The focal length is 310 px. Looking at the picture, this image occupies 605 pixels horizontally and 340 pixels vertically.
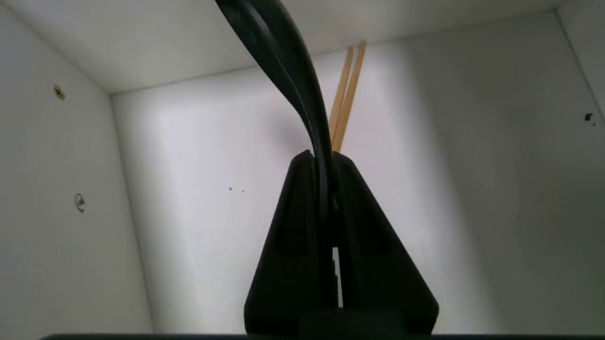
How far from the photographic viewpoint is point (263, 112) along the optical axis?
241mm

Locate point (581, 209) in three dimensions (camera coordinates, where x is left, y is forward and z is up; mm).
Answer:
(-206, 221, -28)

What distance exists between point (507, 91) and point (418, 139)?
8.4 centimetres

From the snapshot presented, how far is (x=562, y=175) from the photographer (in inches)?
8.94

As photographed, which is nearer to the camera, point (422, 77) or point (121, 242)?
point (121, 242)

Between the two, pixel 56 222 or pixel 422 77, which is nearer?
pixel 56 222

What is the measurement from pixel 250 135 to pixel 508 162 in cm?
19.6

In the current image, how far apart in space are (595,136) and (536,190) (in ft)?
0.216

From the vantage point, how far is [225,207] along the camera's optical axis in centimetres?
22.8

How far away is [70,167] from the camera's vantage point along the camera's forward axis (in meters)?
0.161

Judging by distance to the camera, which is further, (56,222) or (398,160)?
(398,160)

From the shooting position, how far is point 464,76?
241 mm

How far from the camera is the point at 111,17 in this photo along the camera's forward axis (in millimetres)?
162

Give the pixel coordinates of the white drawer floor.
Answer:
(473, 189)

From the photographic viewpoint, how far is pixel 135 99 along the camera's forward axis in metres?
0.233

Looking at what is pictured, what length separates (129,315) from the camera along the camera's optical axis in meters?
0.187

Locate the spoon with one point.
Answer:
(283, 65)

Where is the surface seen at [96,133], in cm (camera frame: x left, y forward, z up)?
(13.0, 19.5, 2.4)

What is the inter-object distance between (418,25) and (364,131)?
0.296 feet
